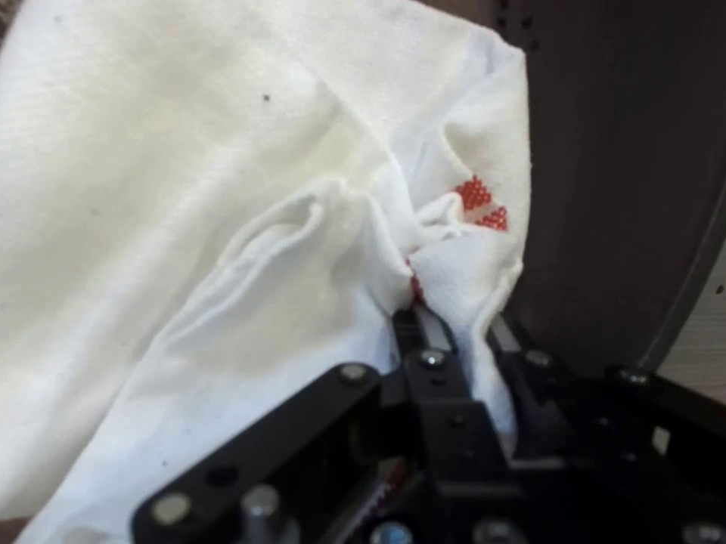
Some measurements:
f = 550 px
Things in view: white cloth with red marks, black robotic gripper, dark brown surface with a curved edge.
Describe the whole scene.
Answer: A black mechanical gripper with silver screws is pinching a bunched-up white cloth that has small red woven marks. The cloth spreads across the left side of the view, and a dark brown surface with a curved edge is visible on the right.
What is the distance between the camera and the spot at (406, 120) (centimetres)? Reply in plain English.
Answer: 18.1cm from the camera.
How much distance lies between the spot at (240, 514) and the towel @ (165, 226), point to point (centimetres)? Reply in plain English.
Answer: The distance is about 10.0cm.
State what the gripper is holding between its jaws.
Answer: A white cloth
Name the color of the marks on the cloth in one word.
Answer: Red
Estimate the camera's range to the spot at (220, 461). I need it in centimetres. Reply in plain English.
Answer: It's roughly 9.4cm from the lens.
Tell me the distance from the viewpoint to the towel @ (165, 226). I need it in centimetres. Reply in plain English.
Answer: It's roughly 16.3cm from the lens.
